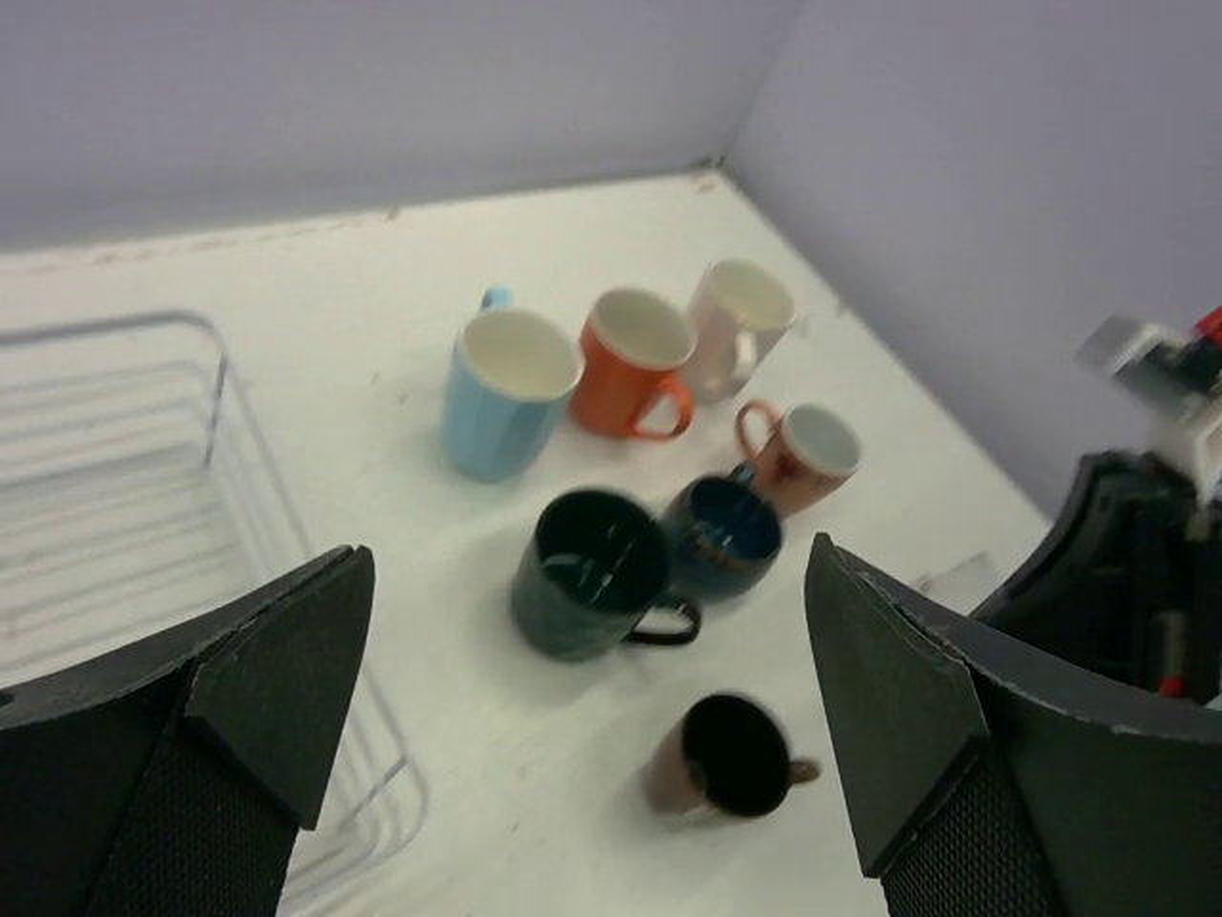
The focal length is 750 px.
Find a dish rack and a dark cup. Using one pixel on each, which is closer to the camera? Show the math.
Dish rack: at (146, 507), depth ≈ 45.1 cm
Dark cup: at (592, 577), depth ≈ 51.7 cm
Compare the depths: 45.1 < 51.7
Closer to the camera: dish rack
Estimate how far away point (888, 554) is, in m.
0.646
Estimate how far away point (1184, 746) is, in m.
0.045
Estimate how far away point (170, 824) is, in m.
0.084
